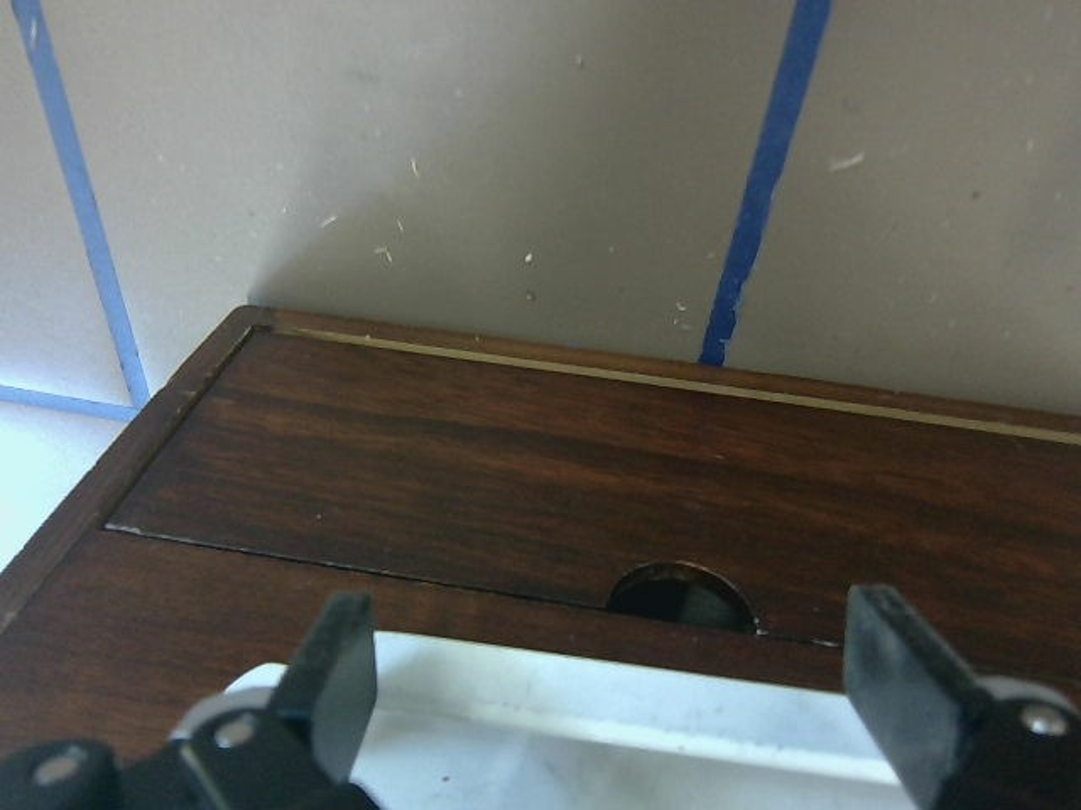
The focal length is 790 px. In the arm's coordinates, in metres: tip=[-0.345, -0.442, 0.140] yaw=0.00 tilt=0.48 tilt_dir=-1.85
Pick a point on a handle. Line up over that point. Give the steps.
Handle: at (592, 718)
Going straight down, the gripper lands at: (653, 259)
Error right in the image ≈ -0.003 m
Error up in the image ≈ -0.037 m
Image right, in the arm's axes = (cos(yaw), sin(yaw)) = (cos(0.00), sin(0.00)) = (1.000, 0.000)
Image up, in the arm's axes = (-sin(yaw), cos(yaw)) = (0.000, 1.000)
Move = error right * image right + error up * image up = -0.003 * (1.000, 0.000) + (-0.037) * (0.000, 1.000) = (-0.003, -0.037) m
Goal = tip + move = (-0.345, -0.442) + (-0.003, -0.037) = (-0.348, -0.479) m
Length of the move = sqrt((-0.003)^2 + (-0.037)^2) = 0.037 m
Lined up already (within 0.02 m)? 0.037 >= 0.02, so no
